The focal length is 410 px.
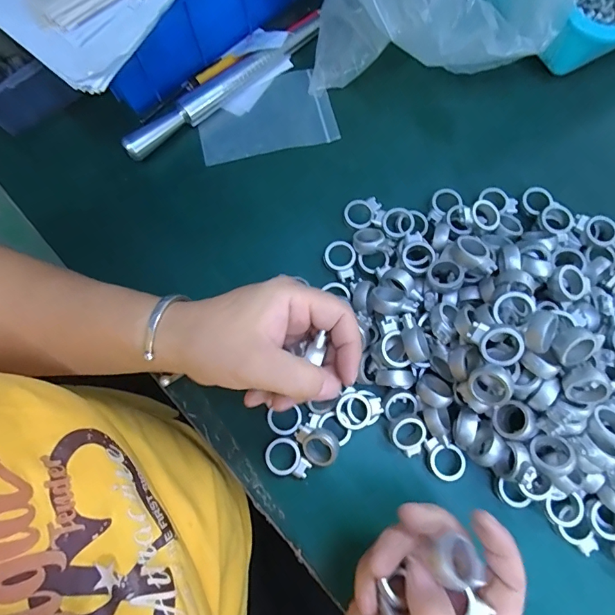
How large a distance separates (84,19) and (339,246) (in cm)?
24.5

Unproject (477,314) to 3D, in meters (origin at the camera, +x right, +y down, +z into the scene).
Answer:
(0.116, 0.005, 0.279)

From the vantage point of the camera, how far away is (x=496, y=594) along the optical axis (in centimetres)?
21.4

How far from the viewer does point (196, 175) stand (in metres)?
0.370

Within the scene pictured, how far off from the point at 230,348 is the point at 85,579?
4.80 inches

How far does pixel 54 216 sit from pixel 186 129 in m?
0.146

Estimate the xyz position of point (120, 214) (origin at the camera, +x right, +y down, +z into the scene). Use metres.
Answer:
(-0.174, -0.086, 0.379)

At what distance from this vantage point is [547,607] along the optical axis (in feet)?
0.942

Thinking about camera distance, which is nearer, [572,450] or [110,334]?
[110,334]

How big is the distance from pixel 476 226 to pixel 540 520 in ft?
0.733

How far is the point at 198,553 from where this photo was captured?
0.859 ft

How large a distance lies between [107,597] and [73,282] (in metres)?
0.171

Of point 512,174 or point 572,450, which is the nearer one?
point 572,450

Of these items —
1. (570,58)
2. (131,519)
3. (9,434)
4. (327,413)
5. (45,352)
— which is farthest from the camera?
(570,58)

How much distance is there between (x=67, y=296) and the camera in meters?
0.247

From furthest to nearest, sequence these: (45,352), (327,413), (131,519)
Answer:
(327,413)
(45,352)
(131,519)

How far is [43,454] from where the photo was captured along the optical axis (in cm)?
19.0

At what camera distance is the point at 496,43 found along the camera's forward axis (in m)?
0.308

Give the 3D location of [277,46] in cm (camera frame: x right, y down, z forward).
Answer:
(-2.7, -23.7, 37.2)

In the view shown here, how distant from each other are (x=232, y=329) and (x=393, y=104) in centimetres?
27.2

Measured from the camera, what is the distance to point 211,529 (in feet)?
0.924

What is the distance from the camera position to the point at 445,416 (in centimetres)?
30.3

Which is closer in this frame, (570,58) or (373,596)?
(373,596)
